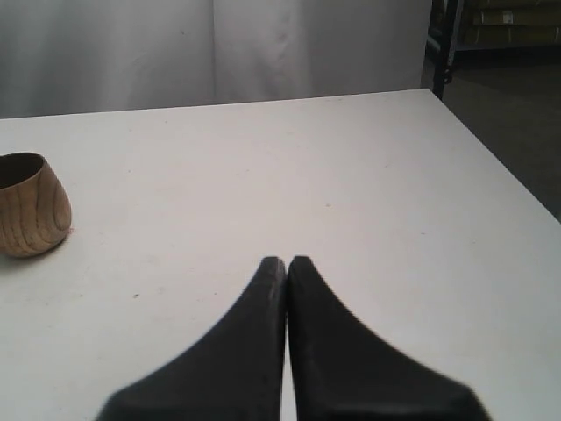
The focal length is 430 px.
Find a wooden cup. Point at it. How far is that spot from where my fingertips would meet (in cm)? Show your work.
Where the fingertips would meet: pixel (285, 314), depth ≈ 12.0 cm
Wooden cup: pixel (36, 214), depth ≈ 37.4 cm
Forward = object depth - fingertip depth = 37.4 - 12.0 = 25.4 cm
Right of the fingertips ≈ -21.0 cm
Down from the fingertips ≈ -1.5 cm
Total distance = sqrt(forward^2 + right^2 + down^2) = sqrt(25.4^2 + (-21.0)^2 + (-1.5)^2) = 33.0 cm
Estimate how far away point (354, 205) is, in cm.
44.6
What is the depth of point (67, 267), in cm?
38.4
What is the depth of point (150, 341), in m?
0.317
